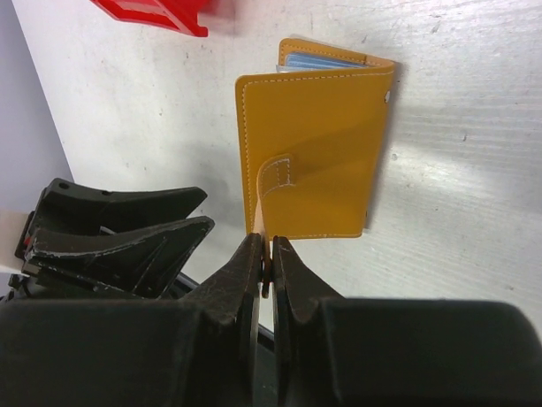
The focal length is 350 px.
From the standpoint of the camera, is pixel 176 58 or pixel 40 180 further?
pixel 40 180

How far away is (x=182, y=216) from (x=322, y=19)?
0.650ft

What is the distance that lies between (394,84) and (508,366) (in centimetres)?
17.2

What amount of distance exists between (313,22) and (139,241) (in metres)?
0.19

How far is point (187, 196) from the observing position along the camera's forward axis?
0.30 metres

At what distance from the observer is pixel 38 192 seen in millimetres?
697

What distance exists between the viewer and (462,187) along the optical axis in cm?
17.3

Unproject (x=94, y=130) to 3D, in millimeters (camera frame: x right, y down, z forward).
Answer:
(-262, -108, 512)

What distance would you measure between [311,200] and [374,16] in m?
0.10

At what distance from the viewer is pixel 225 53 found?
25.8 centimetres

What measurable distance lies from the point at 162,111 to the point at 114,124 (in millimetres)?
136

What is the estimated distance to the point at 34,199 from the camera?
69.5 cm

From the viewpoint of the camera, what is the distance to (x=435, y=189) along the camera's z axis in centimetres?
18.3

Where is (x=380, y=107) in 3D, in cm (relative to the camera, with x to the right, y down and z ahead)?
(5.5, -4.8, 17.2)

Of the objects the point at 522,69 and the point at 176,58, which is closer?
the point at 522,69

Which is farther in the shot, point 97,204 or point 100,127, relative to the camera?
point 100,127

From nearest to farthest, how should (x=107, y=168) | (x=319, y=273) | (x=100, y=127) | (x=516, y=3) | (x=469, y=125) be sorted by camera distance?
(x=516, y=3)
(x=469, y=125)
(x=319, y=273)
(x=100, y=127)
(x=107, y=168)

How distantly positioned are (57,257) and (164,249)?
0.07 metres

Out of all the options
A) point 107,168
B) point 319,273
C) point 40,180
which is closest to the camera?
point 319,273

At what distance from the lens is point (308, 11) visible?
0.20 meters

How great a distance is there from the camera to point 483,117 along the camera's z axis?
155 mm

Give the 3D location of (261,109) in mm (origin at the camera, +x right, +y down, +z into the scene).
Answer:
(-5, -46, 168)

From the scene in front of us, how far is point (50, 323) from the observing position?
1.26 inches
